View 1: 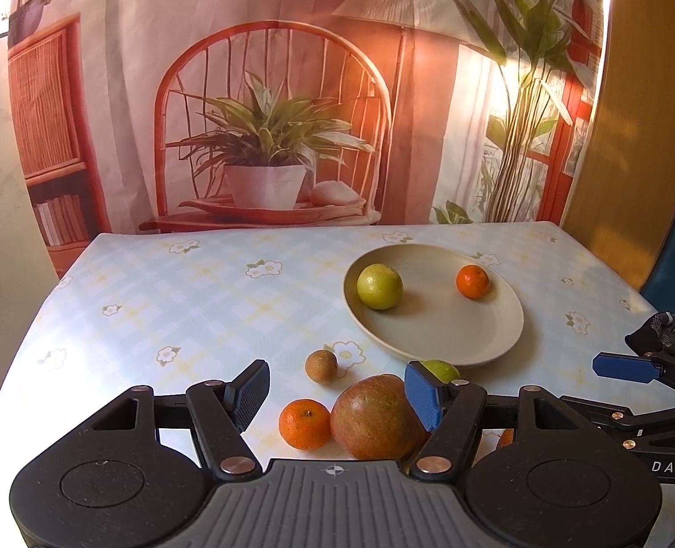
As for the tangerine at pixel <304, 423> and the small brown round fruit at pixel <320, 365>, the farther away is the small brown round fruit.
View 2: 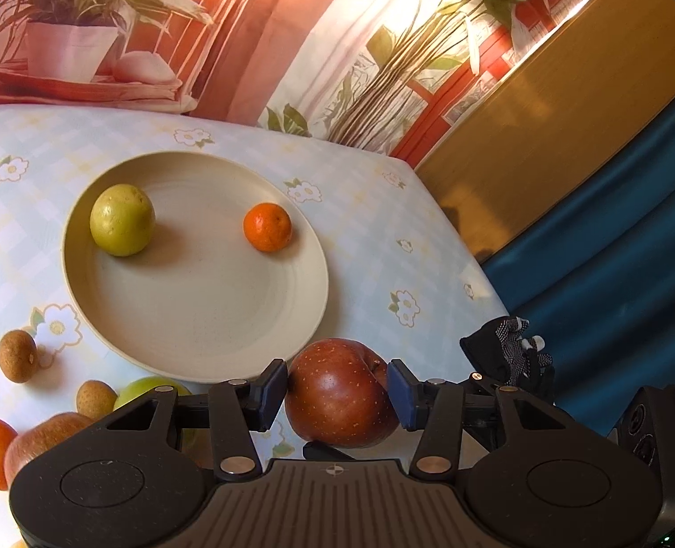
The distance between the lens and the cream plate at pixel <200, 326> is 7.9 inches.
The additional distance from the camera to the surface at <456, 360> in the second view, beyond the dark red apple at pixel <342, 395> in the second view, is 7.6 inches.
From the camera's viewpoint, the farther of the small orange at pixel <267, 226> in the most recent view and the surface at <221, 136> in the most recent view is the surface at <221, 136> in the most recent view.
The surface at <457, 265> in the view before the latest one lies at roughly 15.6 inches from the camera.
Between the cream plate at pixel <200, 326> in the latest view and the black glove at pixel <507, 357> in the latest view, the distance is 13.4 inches.
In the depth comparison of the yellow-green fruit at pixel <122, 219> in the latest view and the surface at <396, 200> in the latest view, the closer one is the yellow-green fruit at pixel <122, 219> in the latest view.
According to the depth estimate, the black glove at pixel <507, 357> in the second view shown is 14.1 inches from the camera.
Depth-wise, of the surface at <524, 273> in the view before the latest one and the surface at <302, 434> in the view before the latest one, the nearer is the surface at <302, 434> in the view before the latest one.
